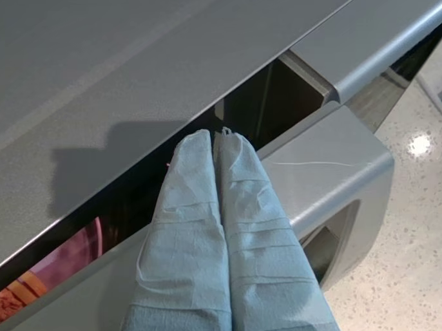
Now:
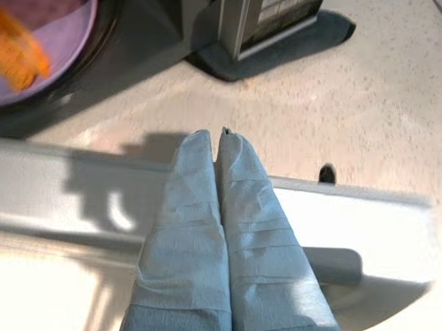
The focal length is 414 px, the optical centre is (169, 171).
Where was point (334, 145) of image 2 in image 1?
[395, 320]
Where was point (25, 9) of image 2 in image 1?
hidden
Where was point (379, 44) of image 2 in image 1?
[410, 185]
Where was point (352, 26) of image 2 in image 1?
hidden
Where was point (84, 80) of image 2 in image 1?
hidden
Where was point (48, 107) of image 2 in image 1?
out of view
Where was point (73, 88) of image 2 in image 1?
hidden
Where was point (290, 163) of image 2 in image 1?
out of view
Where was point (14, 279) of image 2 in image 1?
out of view
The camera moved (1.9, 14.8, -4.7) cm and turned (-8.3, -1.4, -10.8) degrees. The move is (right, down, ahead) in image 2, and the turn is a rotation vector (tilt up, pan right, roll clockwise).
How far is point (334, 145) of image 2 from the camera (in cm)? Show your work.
Same point in image 1: (395, 320)
Lens distortion: small
Without the rotation = (395, 320) rotated by (8.3, 1.4, 10.8) degrees = (372, 295)
Disparity in y = 295 - 145 = 150 px
Pixels from centre = 295 - 171 = 124 px
Depth = (focal length × move down - pixels from centre × move ahead) / disparity = (414 × 14.8 - 124 × (-4.7)) / 150 = (6127.2 - (-582.8)) / 150 = 6710 / 150 = 44.7 cm
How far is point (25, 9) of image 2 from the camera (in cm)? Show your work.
Same point in image 1: hidden, so can't triangulate
Depth by eye ≈ 42.6 cm
